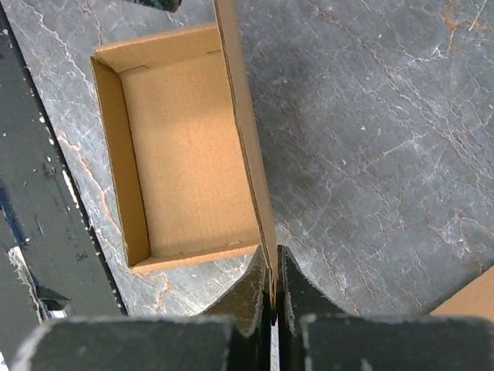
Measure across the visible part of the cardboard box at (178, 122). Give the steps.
Real size ≈ 13.2 cm
Opposite edges: (163, 34), (203, 261)
Size in pixels = sqrt((203 - 163)^2 + (261 - 34)^2) = 230 px
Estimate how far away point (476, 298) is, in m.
0.225
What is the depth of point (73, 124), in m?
0.266
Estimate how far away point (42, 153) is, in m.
0.269
